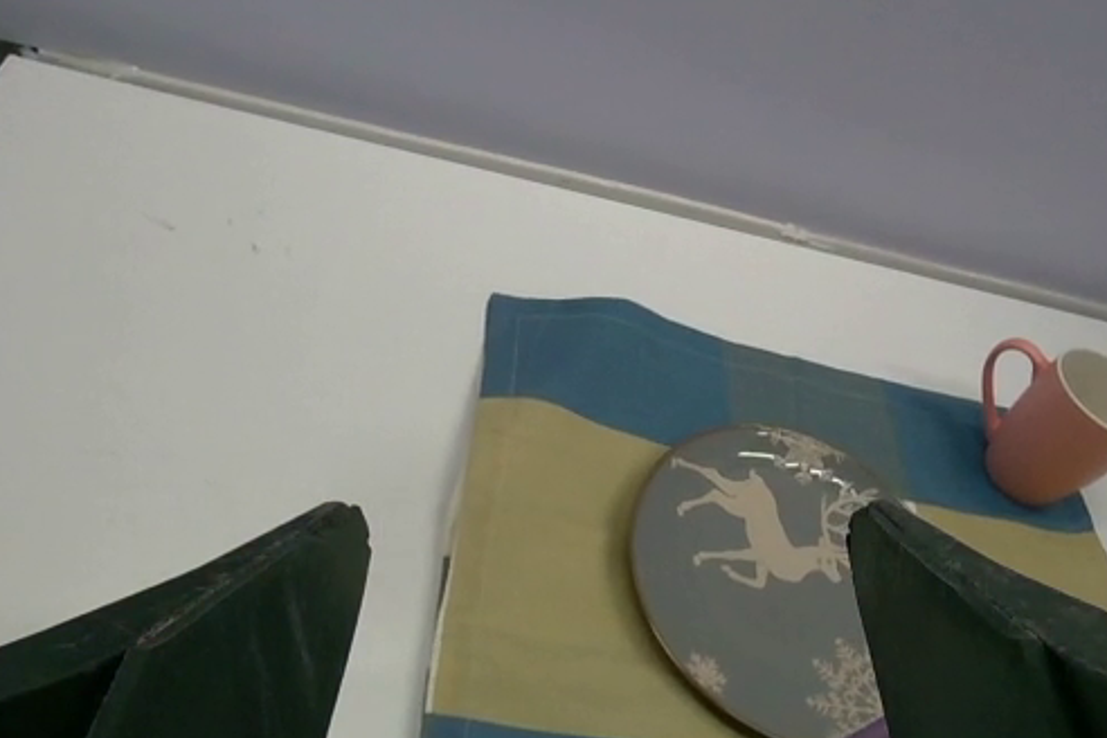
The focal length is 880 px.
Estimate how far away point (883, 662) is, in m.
0.14
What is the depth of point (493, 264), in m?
0.62
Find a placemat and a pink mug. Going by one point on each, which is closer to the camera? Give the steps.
Placemat: pixel (559, 705), depth ≈ 43.0 cm
Pink mug: pixel (1083, 412), depth ≈ 56.7 cm
Compare the depths: 43.0 < 56.7
Closer: placemat
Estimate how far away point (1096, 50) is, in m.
0.66
